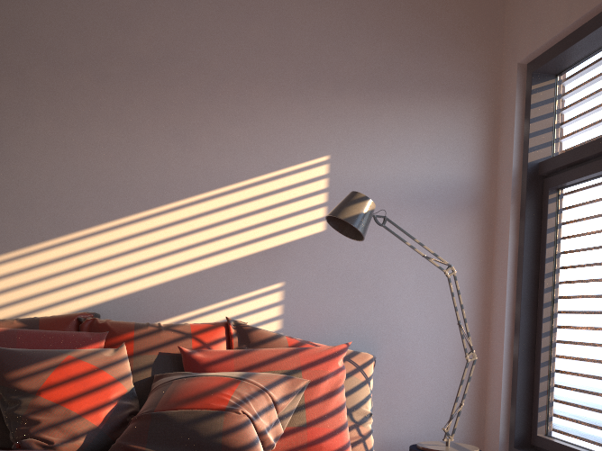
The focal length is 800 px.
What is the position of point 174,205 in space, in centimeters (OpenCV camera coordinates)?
(-61, -9, 389)

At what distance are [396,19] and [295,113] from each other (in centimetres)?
71

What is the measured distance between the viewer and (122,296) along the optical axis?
3807mm

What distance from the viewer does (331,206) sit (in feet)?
13.2

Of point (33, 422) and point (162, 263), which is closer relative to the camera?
point (33, 422)

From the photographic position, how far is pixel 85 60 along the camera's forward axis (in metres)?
3.90

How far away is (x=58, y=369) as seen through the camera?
3.02 meters

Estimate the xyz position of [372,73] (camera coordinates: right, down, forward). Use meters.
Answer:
(0.36, -0.76, 4.11)

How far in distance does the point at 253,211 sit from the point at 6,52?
137cm

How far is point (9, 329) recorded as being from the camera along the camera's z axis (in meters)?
3.27

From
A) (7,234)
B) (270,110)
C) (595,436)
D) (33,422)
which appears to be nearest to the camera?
(33,422)

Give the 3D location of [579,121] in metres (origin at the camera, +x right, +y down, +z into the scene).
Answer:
(1.26, -0.47, 3.70)

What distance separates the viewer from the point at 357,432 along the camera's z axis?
3405 millimetres

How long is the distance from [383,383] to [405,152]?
1.17 m

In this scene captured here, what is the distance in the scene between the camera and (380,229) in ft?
13.3

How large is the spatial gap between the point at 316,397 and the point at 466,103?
1823 mm

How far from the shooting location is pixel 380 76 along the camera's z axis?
4.12 metres

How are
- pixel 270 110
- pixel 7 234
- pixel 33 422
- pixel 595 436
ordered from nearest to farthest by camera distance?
pixel 33 422, pixel 595 436, pixel 7 234, pixel 270 110

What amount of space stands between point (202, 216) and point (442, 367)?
4.68 feet

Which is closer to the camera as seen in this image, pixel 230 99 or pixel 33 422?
pixel 33 422

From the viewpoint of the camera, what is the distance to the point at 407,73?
4.14m

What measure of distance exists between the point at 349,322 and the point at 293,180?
0.76m

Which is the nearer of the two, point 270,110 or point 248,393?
point 248,393
